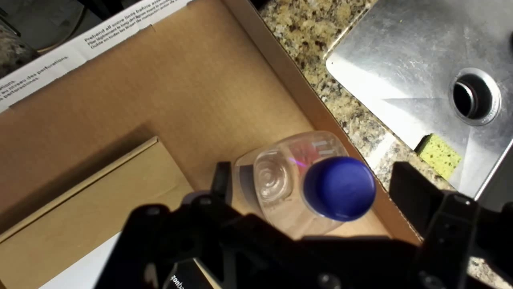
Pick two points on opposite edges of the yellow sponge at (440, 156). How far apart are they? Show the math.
True size ≈ 7.5 cm
Edge pixels: (421, 139), (454, 169)
Size in pixels = √((454 − 421)² + (169 − 139)²) = 45 px
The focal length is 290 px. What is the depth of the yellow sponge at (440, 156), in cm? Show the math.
Depth = focal length × true size ÷ size in pixels = 290 × 7.5 ÷ 45 = 48.3 cm
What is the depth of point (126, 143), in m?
0.287
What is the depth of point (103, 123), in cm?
28.5
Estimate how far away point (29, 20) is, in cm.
106.5
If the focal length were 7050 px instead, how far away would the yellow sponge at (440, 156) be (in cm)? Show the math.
Depth = focal length × true size ÷ size in pixels = 7050 × 7.5 ÷ 45 = 1175.0 cm
